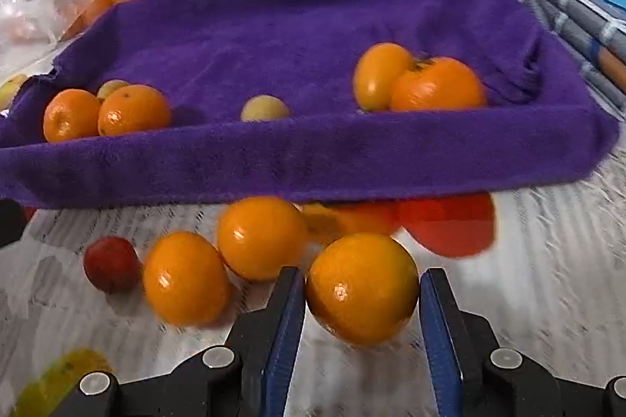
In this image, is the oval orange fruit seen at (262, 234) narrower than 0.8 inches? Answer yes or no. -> no
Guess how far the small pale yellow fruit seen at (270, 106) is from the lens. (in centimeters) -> I'd estimate 19.2 centimeters.
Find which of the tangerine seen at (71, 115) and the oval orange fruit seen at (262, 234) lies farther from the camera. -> The tangerine lies farther out.
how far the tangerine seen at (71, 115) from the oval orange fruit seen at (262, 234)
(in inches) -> About 5.7 inches.
